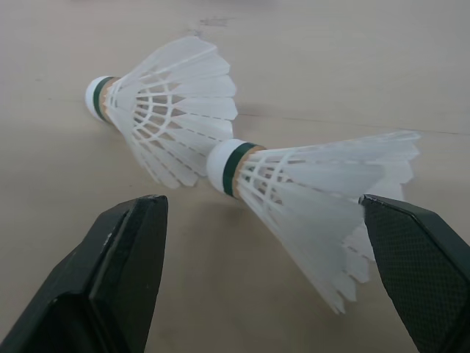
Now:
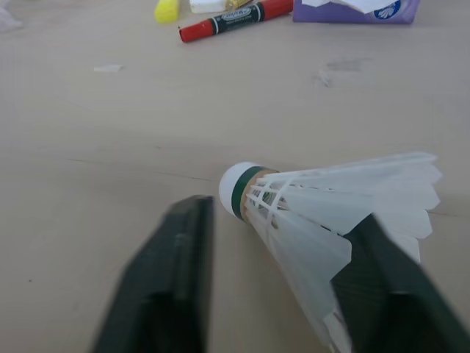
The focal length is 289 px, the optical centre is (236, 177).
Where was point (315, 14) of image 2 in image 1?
out of view
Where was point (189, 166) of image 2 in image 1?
[62, 93]
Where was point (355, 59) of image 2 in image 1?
[226, 19]
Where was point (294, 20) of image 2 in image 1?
out of view
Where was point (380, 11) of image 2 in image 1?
out of view
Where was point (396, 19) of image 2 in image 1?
out of view
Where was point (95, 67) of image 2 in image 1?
out of view
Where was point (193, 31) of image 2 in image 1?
out of view
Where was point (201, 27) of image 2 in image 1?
out of view
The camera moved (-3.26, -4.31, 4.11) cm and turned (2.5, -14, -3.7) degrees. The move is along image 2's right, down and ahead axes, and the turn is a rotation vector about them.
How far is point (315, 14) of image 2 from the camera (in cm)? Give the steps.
Match in image 1: out of view, so can't triangulate
Depth ≈ 31.2 cm
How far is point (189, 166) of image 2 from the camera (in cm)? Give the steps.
Match in image 1: (62, 93)
Lens distortion: small
Without the rotation = (62, 93) rotated by (-2.5, 14, 3.7) degrees = (153, 107)
Shift in y = 107 - 166 = -59 px
Pixels from centre = 107 - 177 = -70 px
Depth = (focal length * move down - pixels from centre * move ahead) / shift = (289 * (-4.31) - (-70) * 4.11) / (-59) = (-1245.59 - (-287.7)) / (-59) = -957.89 / (-59) = 16.2 cm
